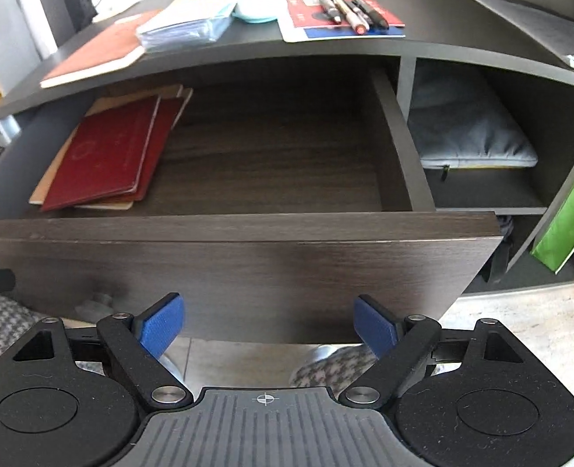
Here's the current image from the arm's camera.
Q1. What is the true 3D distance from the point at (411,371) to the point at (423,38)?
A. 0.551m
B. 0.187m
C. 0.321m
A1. C.

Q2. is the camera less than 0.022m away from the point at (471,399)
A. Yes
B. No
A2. B.

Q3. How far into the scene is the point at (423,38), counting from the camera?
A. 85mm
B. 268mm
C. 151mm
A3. B.

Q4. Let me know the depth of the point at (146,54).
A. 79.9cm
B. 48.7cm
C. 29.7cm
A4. C.

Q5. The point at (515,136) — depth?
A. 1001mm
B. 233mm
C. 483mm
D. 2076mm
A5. C.

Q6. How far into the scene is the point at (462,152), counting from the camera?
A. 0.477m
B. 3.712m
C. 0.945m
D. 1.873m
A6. A.

